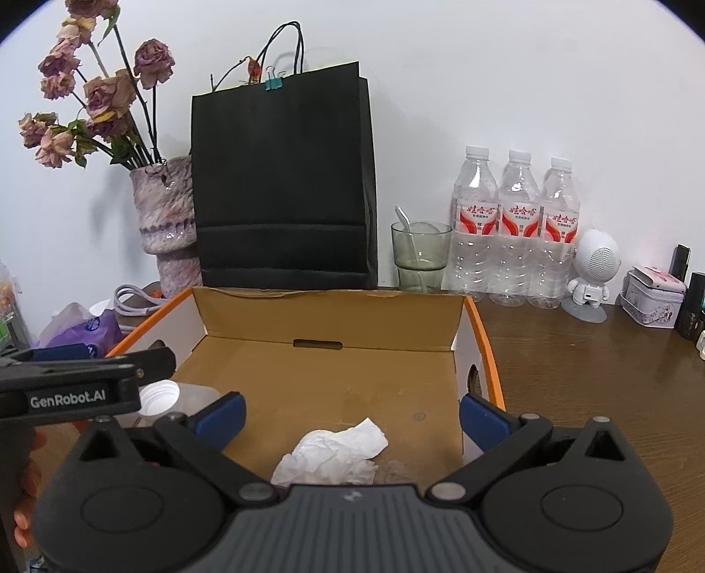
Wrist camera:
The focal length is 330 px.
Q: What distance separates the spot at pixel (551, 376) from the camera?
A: ~30.8 cm
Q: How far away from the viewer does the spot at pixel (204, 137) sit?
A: ~36.6 cm
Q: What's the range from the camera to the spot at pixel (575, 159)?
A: ~36.7 cm
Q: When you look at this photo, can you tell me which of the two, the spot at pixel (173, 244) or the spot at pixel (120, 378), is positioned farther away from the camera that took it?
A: the spot at pixel (173, 244)
